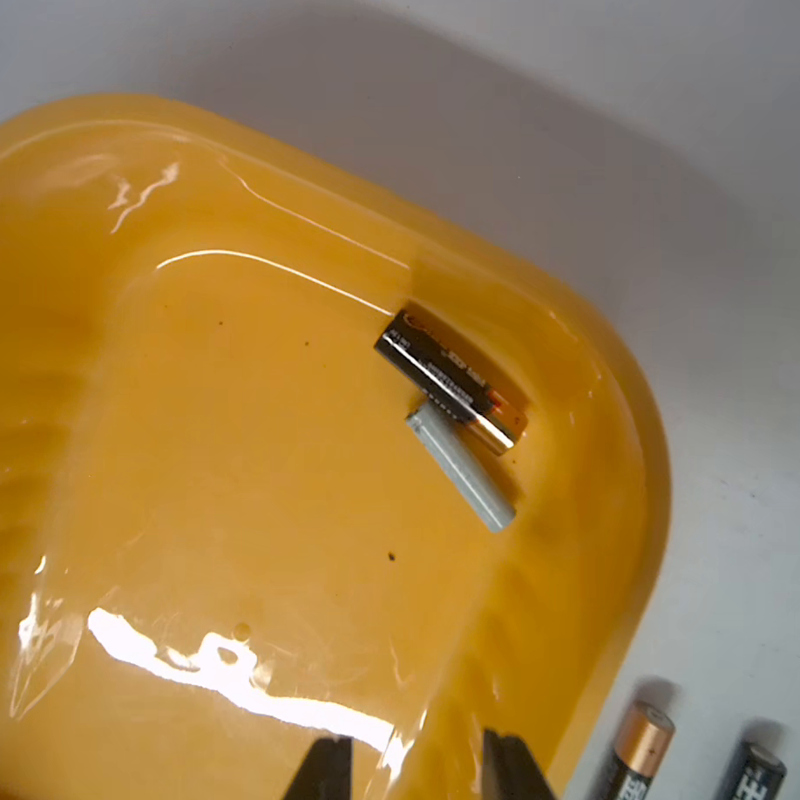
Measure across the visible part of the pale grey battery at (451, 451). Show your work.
Physical span ≈ 4.2 cm
Edges: (418, 408), (507, 524)
Span in pixels = √((507 - 418)² + (524 - 408)²) = 146 px
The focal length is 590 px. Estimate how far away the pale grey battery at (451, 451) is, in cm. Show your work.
Distance from the camera = focal length × physical span / span in pixels = 590 × 4.2 / 146 = 17.0 cm
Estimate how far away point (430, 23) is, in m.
0.17
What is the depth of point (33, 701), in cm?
19.0
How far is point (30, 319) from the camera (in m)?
0.15
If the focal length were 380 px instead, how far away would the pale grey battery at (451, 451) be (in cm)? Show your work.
Distance from the camera = focal length × physical span / span in pixels = 380 × 4.2 / 146 = 10.9 cm
